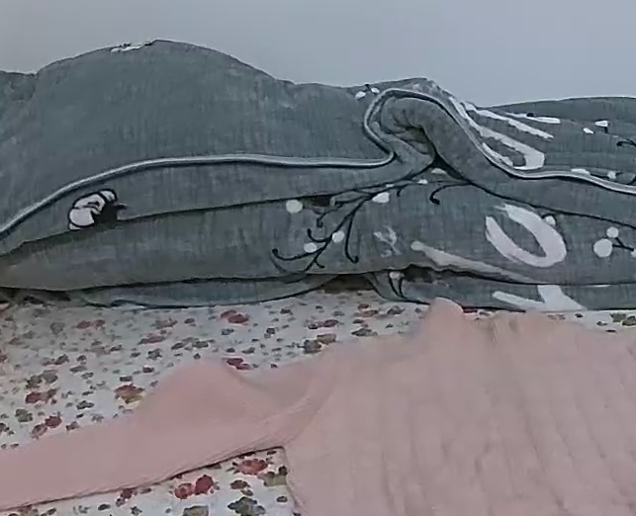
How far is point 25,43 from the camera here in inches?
42.61

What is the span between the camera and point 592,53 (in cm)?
88.2

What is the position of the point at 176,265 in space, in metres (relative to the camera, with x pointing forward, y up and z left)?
(0.726, -0.005, 0.172)

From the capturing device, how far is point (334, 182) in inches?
28.09

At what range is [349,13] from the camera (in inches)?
37.22

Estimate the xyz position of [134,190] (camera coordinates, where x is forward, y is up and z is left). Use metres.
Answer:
(0.688, 0.083, 0.217)

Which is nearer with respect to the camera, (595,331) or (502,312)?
(595,331)

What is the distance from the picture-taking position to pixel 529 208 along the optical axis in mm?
670

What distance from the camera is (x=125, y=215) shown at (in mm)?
696

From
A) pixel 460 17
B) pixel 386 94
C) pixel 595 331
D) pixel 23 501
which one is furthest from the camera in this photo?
pixel 460 17

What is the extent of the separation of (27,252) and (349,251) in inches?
16.53

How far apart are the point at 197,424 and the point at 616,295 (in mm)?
482

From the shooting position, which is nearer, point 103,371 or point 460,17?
point 103,371

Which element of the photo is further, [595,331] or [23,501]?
[595,331]

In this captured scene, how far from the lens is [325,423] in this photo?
0.49 metres

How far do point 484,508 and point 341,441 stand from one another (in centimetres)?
13.2

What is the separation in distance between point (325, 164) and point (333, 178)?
0.77 inches

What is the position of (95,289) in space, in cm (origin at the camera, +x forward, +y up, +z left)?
(79.3, -3.2, 30.6)

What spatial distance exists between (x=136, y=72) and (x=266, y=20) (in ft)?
0.94

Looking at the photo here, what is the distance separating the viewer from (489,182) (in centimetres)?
69.3

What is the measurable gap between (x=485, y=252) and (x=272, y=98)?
1.112ft

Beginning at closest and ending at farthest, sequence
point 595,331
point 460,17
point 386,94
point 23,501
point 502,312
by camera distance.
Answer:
point 23,501, point 595,331, point 502,312, point 386,94, point 460,17

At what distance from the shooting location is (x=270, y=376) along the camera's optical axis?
1.862ft
